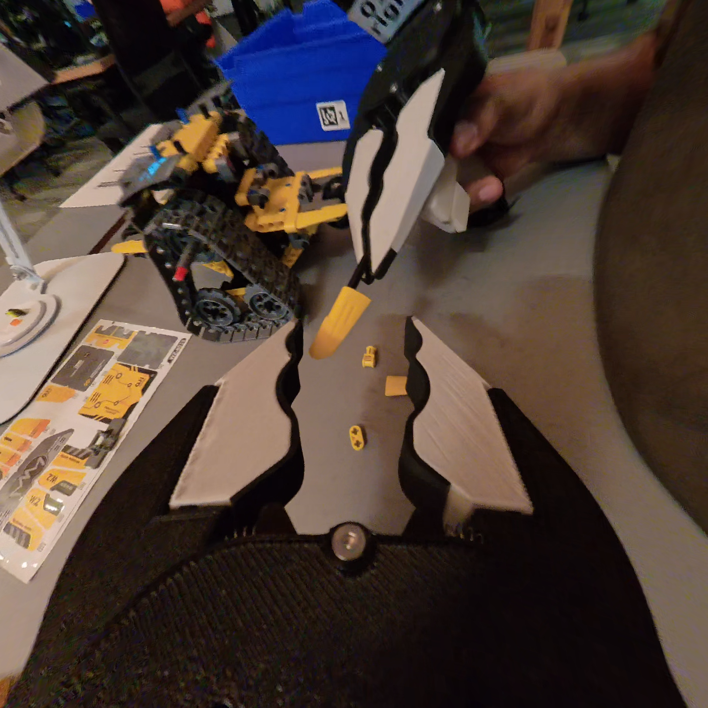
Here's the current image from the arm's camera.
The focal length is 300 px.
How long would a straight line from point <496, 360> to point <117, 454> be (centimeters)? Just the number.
28.3

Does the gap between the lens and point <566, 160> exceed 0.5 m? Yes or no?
no

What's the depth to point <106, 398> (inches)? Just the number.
10.0

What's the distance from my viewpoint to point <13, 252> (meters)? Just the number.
0.331

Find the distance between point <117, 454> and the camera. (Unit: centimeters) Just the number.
22.2

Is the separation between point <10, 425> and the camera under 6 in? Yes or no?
no

